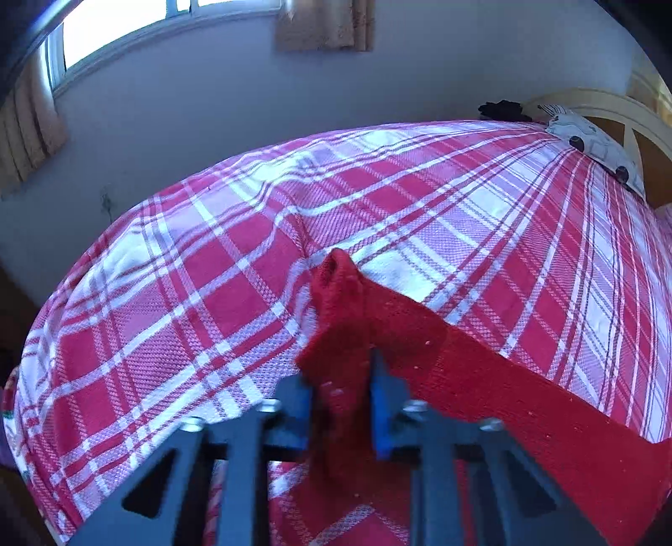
Which of point x=486, y=155 or the red garment at x=482, y=378 is the shorter distance from the camera?
The red garment at x=482, y=378.

Is point x=483, y=427 at a shallower depth than the bedspread at x=210, y=294?
Yes.

Give me the range from the camera to point x=362, y=269. Measure in mm.
~157mm.

Ranking point x=442, y=98 and point x=401, y=313 by distance from the camera, which comes out farther?
Point x=442, y=98.

Tell me the distance between the red garment at x=482, y=378 and the bedspread at x=210, y=294. Measure in mm.
~160mm.

